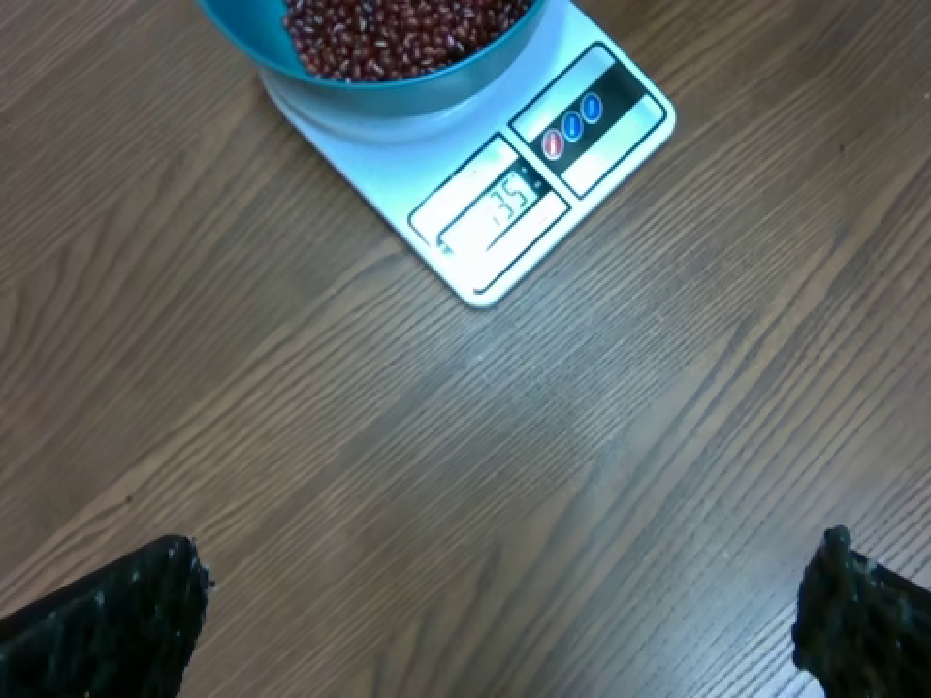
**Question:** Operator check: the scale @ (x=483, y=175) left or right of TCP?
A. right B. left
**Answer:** B.

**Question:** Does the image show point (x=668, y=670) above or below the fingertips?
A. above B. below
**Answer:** B.

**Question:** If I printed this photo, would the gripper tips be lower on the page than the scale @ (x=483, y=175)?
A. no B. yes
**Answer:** B.

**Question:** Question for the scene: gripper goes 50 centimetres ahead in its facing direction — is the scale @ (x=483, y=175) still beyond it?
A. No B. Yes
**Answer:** A.

